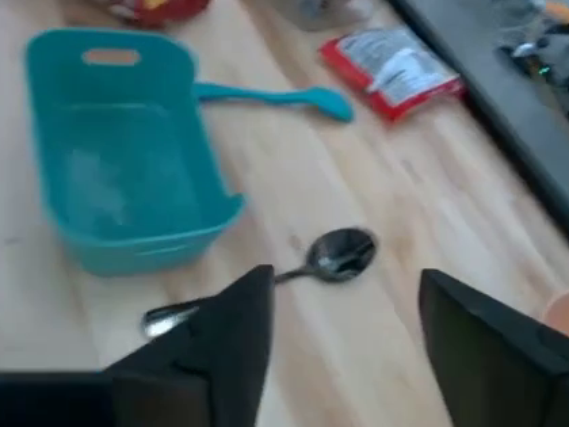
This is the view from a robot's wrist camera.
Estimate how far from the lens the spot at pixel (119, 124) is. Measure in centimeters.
32.3 cm

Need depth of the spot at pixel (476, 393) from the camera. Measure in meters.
0.074 m

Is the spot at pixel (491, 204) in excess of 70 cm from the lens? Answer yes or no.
No

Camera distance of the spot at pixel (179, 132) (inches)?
13.0 in

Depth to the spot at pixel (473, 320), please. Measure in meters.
0.074 m

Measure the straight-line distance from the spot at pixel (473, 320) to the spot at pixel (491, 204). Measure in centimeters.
40.2 cm

